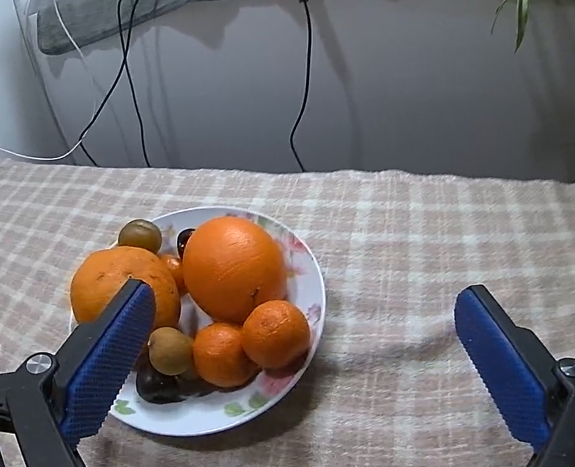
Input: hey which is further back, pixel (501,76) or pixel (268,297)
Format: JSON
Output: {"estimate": "pixel (501,76)"}
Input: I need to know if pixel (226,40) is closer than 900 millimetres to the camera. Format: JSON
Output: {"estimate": true}
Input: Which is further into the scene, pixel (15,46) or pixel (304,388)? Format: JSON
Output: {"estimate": "pixel (15,46)"}
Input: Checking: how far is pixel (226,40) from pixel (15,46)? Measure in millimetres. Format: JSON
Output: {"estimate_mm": 391}
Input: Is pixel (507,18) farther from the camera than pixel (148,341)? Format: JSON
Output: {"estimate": true}
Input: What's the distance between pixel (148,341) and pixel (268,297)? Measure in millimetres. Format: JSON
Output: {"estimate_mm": 74}
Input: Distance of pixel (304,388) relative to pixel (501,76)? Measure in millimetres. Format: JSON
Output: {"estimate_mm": 419}
